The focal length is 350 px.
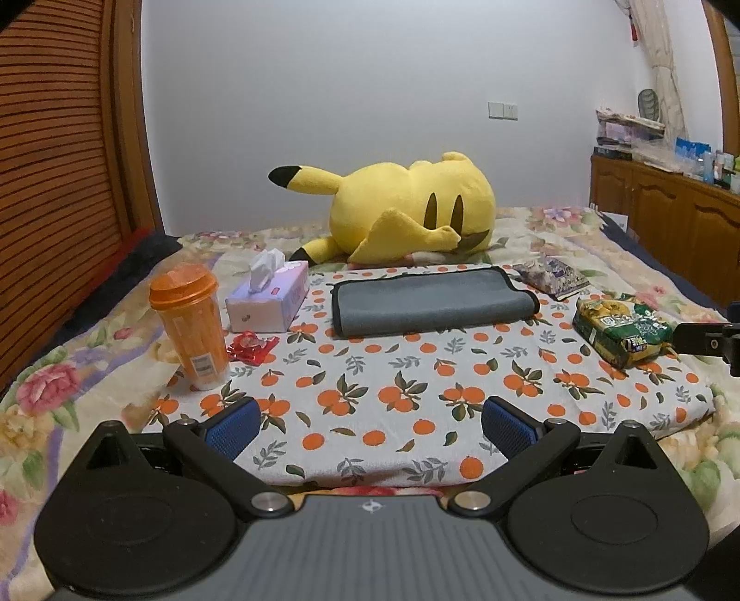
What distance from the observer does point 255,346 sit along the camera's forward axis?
43.6 centimetres

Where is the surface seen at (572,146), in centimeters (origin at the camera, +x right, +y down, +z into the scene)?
(115.0, -101.3, 156.7)

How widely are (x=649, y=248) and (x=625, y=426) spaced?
176.5 cm

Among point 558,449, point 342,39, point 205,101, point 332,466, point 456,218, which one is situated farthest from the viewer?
point 205,101

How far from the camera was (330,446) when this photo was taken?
30.1cm

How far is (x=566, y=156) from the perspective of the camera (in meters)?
1.600

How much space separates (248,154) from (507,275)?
1580 mm

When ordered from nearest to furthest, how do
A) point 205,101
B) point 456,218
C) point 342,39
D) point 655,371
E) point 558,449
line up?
point 558,449 < point 655,371 < point 456,218 < point 342,39 < point 205,101

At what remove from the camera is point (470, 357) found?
0.410 meters

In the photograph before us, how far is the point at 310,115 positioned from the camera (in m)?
1.513

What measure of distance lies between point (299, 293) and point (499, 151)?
159.3 cm

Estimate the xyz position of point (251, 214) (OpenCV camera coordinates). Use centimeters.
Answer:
(-67.4, -58.6, 175.7)

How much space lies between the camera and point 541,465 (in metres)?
0.071

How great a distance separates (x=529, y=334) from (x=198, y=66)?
201.3 cm

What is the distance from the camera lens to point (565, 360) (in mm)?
386

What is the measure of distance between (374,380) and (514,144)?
1.761m

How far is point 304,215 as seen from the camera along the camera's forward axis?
1.776 m

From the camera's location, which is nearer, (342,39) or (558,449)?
(558,449)

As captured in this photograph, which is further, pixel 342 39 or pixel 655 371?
pixel 342 39

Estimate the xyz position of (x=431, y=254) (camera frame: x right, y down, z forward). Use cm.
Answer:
(13.2, -15.2, 77.2)

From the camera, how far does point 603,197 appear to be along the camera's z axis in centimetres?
157.1

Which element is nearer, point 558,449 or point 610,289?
point 558,449

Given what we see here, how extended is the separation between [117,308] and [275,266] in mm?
367
